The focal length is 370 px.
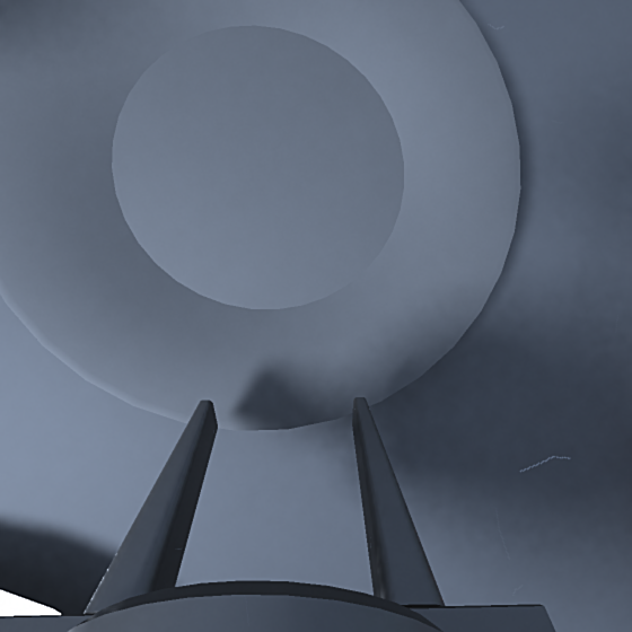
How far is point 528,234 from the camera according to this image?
0.566ft

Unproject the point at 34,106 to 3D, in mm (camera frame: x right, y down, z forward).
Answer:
(-101, -75, 133)

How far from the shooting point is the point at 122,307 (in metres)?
0.136

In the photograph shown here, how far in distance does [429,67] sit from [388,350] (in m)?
0.120

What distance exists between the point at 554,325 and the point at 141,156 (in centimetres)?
19.2

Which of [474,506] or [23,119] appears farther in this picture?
[474,506]

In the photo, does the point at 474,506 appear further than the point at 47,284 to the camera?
Yes

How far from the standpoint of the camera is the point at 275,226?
0.152 meters

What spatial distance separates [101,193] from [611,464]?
248 millimetres

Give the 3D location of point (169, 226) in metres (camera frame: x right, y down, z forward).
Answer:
(-0.057, -0.035, 0.146)

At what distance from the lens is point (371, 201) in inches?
6.24

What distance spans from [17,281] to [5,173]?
0.126 ft

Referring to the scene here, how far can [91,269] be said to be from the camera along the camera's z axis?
13.5cm

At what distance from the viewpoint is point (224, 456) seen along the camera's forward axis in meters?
0.149

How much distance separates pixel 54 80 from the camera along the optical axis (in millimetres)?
136

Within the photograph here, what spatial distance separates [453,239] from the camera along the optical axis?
0.504ft
